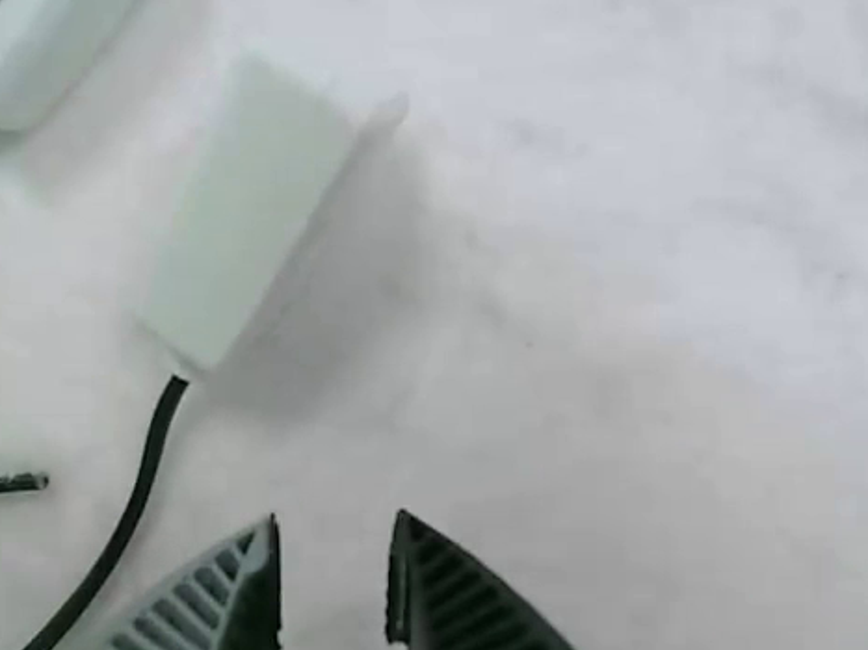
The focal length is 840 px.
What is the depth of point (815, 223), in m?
0.134
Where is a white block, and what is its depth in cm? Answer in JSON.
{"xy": [246, 210], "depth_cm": 13.4}
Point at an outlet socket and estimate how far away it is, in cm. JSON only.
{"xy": [13, 21], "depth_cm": 13.7}
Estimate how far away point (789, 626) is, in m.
0.152
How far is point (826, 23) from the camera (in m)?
0.126
